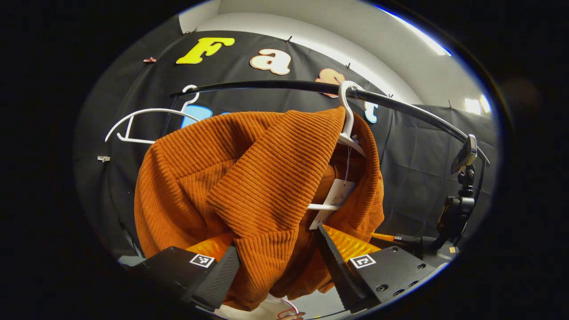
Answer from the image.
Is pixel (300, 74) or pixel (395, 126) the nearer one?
pixel (300, 74)
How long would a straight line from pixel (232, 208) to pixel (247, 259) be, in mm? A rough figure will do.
53
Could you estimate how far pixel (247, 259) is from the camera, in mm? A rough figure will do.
87
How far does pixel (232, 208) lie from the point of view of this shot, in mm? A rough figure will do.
90
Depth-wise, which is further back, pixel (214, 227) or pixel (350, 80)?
pixel (350, 80)
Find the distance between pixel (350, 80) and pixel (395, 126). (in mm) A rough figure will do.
568
